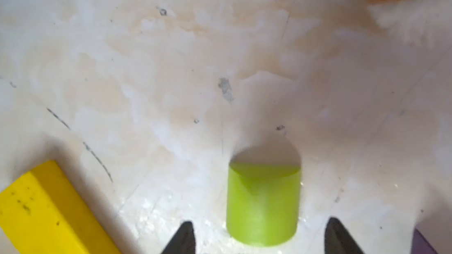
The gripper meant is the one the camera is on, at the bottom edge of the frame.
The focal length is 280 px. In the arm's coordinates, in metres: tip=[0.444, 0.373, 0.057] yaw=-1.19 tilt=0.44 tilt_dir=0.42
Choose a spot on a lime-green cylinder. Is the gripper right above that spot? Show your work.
Lime-green cylinder: pixel (262, 218)
Where the gripper would land: (254, 209)
Error right in the picture ~ 0.004 m
Error up in the picture ~ -0.004 m
Picture right, in the arm's axes = (cos(yaw), sin(yaw)) = (cos(-1.19), sin(-1.19)) = (0.372, -0.928)
Picture up, in the arm's axes = (-sin(yaw), cos(yaw)) = (0.928, 0.372)
Move = error right * picture right + error up * picture up = 0.004 * (0.372, -0.928) + (-0.004) * (0.928, 0.372) = (-0.002, -0.005) m
Goal = tip + move = (0.444, 0.373) + (-0.002, -0.005) = (0.442, 0.368) m
Distance to move = sqrt((-0.002)**2 + (-0.005)**2) = 0.005 m
Lined up (within 0.02 m)? 0.005 < 0.02, so yes
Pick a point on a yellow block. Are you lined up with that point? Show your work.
Yellow block: pixel (40, 212)
Where the gripper would land: (254, 209)
Error right in the picture ~ -0.102 m
Error up in the picture ~ -0.008 m
Picture right, in the arm's axes = (cos(yaw), sin(yaw)) = (cos(-1.19), sin(-1.19)) = (0.372, -0.928)
Picture up, in the arm's axes = (-sin(yaw), cos(yaw)) = (0.928, 0.372)
Move = error right * picture right + error up * picture up = -0.102 * (0.372, -0.928) + (-0.008) * (0.928, 0.372) = (-0.045, 0.092) m
Goal = tip + move = (0.444, 0.373) + (-0.045, 0.092) = (0.399, 0.465) m
Distance to move = sqrt((-0.045)**2 + 0.092**2) = 0.102 m
Lined up (within 0.02 m)? 0.102 >= 0.02, so no
